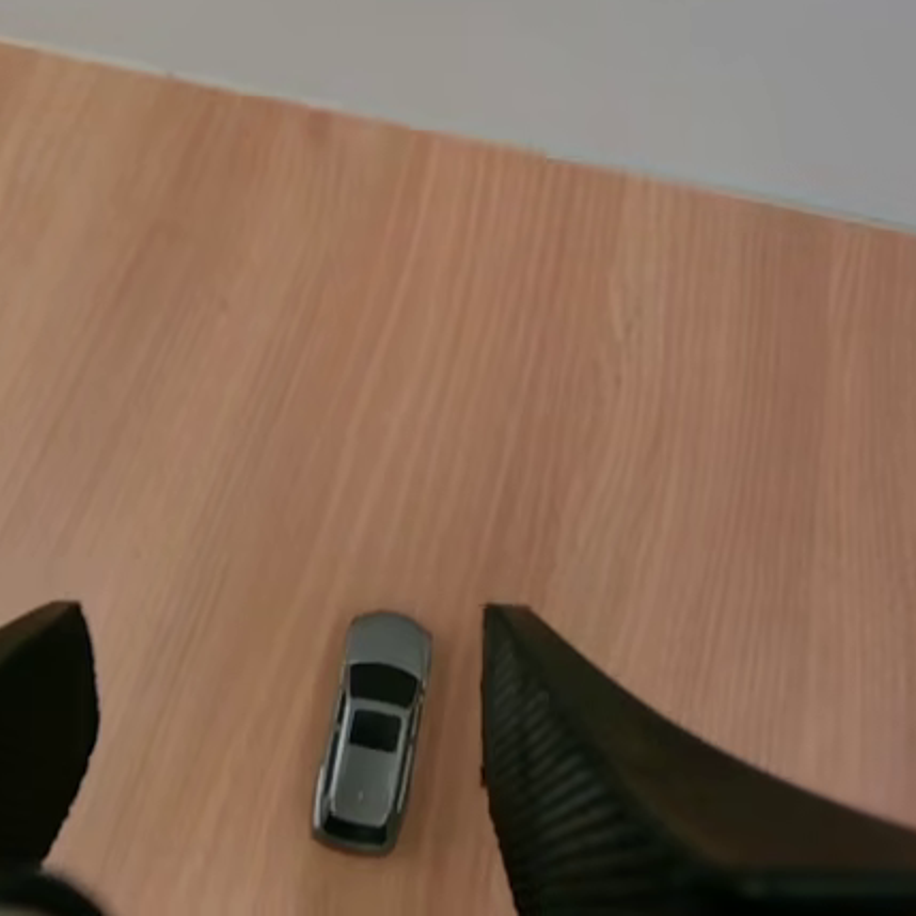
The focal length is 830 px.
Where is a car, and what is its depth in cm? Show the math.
Position in the image: (387, 658)
Opposite edges: (349, 851), (397, 614)
Span in the image = √((397 - 349)² + (851 - 614)²) = 242 px
Real span ≈ 6.6 cm
Depth = focal length · real span / span in the image = 830 · 6.6 / 242 = 22.6 cm
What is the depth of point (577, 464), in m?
0.29
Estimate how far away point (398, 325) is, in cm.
30.9
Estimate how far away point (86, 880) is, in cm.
23.5
